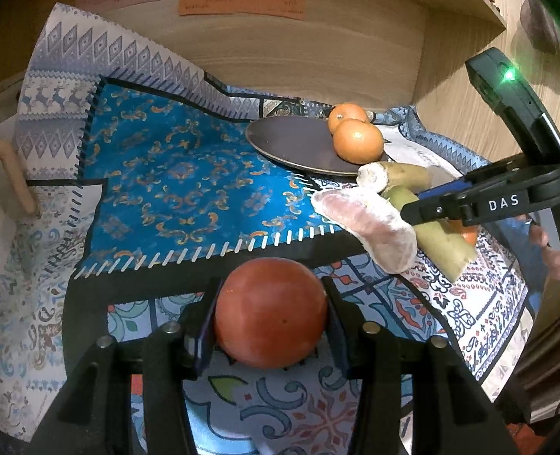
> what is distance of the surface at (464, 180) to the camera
6.6 in
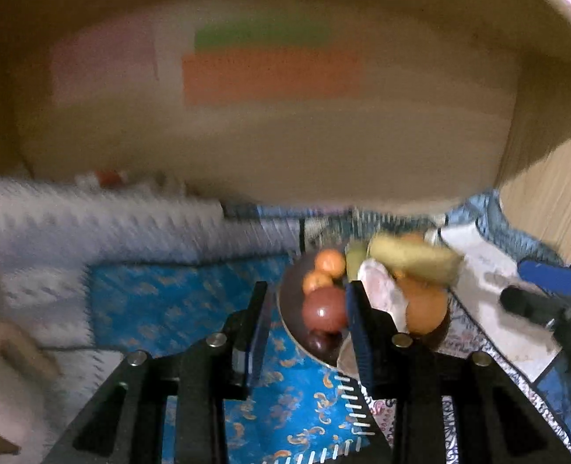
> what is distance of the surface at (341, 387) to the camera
8.6 in
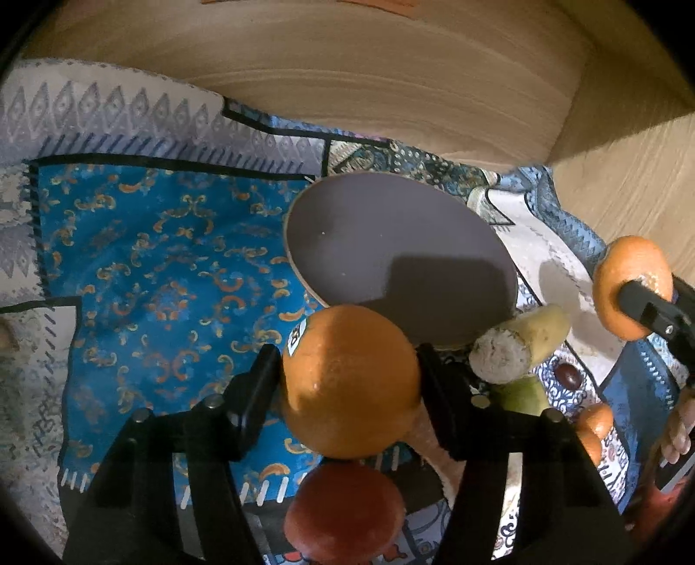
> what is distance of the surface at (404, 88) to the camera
9.1 in
